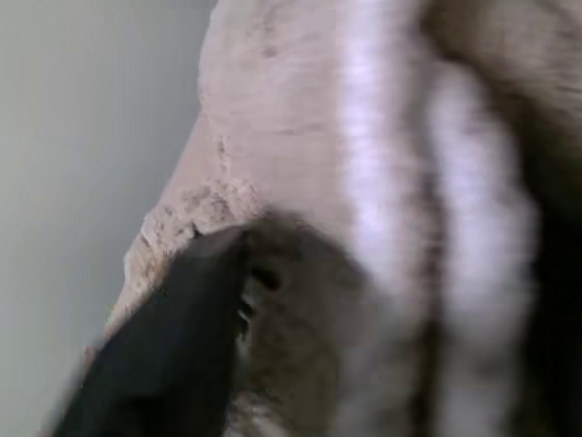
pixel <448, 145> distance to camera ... 6.3 cm
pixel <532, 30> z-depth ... 6.8 cm
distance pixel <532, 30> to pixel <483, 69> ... 0.8 cm
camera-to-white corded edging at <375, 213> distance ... 6.6 cm
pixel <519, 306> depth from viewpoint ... 6.3 cm
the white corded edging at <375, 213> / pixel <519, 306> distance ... 2.1 cm
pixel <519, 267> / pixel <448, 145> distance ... 1.7 cm
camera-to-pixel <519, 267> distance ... 6.2 cm
